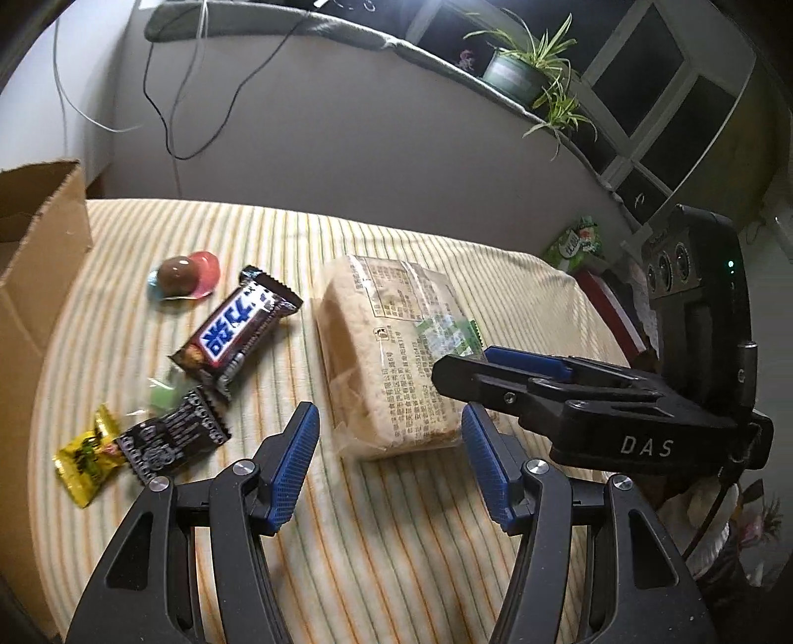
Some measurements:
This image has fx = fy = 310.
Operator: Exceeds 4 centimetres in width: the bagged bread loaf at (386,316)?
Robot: Yes.
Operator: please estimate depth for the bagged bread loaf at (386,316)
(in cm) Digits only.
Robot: 14.7
